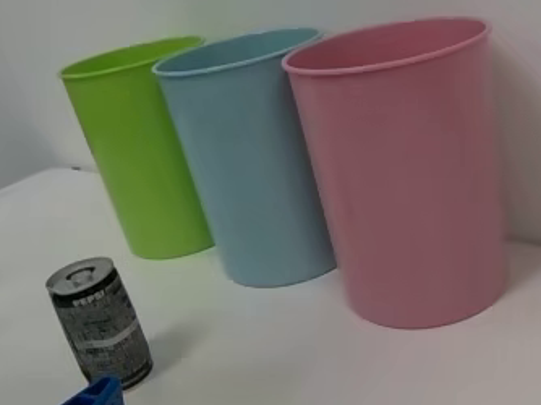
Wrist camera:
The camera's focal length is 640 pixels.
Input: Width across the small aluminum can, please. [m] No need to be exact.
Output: 0.06
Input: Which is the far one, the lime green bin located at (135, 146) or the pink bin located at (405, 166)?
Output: lime green bin
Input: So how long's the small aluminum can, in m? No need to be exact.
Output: 0.11
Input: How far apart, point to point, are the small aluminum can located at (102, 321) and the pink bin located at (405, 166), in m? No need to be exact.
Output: 0.26
